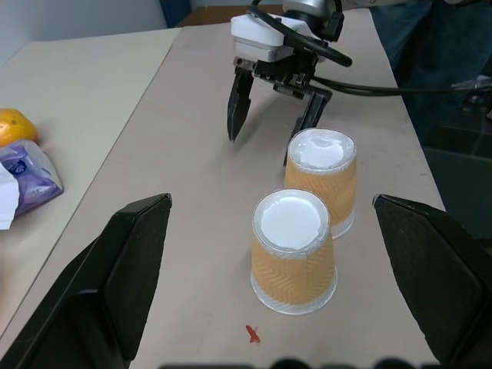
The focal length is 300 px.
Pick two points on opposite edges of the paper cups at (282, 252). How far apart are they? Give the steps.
Real span ≈ 5.8 cm
Endpoints: (251, 252), (334, 252)
Span in pixels = 334 − 251 = 83 px
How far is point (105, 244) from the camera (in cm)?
6.8
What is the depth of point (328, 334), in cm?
22.3
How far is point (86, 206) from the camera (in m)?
0.34
